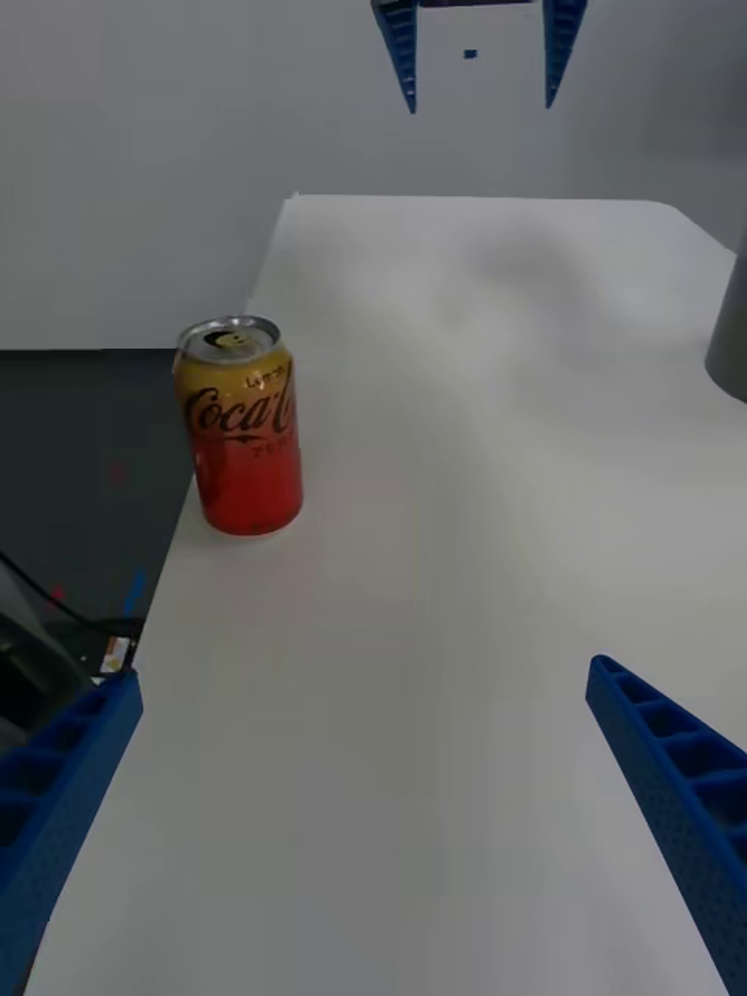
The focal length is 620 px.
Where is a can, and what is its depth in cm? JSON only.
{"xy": [237, 392], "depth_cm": 30.7}
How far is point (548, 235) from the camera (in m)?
0.84
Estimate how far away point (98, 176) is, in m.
1.72
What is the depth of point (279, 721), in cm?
28.6
